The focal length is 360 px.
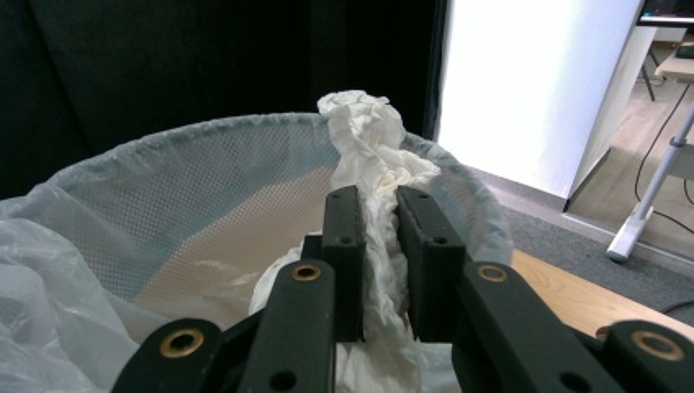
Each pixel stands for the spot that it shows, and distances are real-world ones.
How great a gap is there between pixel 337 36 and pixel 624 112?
8.542 feet

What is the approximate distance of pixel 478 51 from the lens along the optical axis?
1603 millimetres

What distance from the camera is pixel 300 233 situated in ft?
1.007

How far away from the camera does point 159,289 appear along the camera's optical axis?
26.1 cm

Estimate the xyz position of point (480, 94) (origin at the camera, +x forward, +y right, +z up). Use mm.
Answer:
(1686, 637, 484)

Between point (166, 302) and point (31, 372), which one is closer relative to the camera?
point (31, 372)

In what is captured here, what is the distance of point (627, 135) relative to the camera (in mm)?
2413

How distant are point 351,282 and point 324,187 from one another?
0.735ft

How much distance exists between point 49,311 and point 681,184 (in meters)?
2.527

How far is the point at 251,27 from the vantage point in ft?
3.965

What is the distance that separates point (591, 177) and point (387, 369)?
2.266 m

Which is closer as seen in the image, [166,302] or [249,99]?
[166,302]

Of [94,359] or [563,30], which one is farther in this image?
[563,30]

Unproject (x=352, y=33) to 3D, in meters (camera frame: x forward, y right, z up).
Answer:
(1.458, 0.026, 0.668)

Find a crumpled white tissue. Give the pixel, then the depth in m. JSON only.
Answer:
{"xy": [372, 164], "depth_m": 0.127}

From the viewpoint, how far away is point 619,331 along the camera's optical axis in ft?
0.191

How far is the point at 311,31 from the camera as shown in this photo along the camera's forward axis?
1.341 meters

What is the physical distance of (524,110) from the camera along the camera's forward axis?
159.9 centimetres
